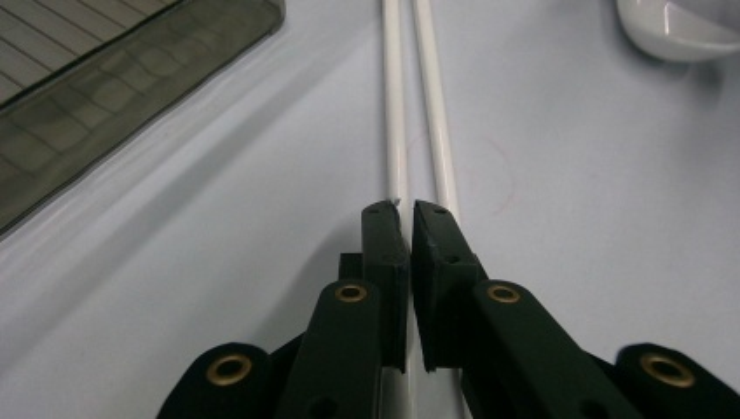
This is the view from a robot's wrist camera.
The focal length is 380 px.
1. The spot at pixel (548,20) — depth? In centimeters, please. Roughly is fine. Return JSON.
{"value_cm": 19}
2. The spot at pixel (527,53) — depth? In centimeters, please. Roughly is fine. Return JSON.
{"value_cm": 17}
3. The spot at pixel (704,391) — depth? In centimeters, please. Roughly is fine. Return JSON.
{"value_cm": 5}
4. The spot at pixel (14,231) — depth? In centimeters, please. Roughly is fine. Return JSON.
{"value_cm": 11}
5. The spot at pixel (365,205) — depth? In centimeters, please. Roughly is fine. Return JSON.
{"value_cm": 12}
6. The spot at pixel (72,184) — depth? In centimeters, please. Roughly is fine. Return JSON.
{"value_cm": 11}
